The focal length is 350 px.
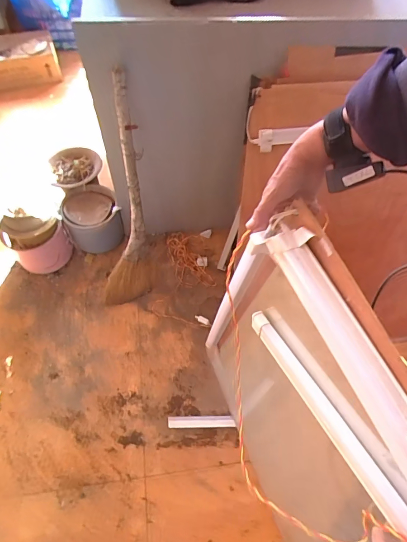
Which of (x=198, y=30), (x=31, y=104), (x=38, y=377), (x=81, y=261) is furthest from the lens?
(x=31, y=104)

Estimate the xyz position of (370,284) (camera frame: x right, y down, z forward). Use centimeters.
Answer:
(53.5, 4.3, 111.0)

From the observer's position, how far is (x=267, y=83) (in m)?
0.86

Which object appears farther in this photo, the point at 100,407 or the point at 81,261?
the point at 81,261

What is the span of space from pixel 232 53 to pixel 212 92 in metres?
0.15

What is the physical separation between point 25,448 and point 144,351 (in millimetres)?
438

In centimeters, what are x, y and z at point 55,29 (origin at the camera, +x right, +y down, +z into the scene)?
(-74.2, -121.2, 173.5)

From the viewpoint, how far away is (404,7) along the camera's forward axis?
3.679ft

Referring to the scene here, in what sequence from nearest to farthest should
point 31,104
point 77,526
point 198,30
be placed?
point 198,30 < point 77,526 < point 31,104

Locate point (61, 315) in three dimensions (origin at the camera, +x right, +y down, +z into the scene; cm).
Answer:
(-49.1, 15.3, 120.0)

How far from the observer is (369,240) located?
104.9 cm

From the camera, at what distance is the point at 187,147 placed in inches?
46.97

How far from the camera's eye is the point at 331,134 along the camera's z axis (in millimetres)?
422

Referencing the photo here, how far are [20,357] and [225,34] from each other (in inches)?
43.99

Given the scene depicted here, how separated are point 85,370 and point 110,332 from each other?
14.8cm

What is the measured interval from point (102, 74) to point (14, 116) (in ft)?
3.71

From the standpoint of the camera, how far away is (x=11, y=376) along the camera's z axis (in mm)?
1121

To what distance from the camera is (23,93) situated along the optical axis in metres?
1.69

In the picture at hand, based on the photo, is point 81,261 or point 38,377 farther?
point 81,261

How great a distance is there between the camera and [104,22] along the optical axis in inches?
28.84

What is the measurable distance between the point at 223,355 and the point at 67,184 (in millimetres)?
834

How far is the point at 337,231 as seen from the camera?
3.406 feet

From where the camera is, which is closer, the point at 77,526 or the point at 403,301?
the point at 77,526
